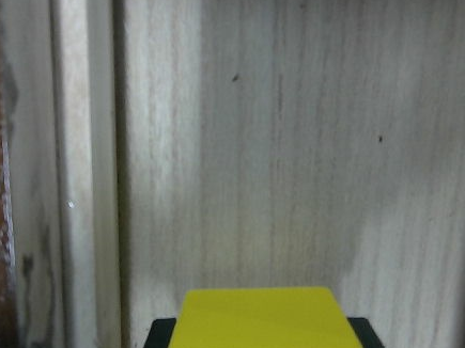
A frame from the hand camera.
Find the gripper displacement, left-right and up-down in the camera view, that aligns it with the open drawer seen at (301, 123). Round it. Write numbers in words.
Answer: Right two centimetres, then up seven centimetres.
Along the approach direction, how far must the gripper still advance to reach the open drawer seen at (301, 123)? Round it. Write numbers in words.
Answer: Two centimetres.
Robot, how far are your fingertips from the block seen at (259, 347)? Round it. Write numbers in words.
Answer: Three centimetres.
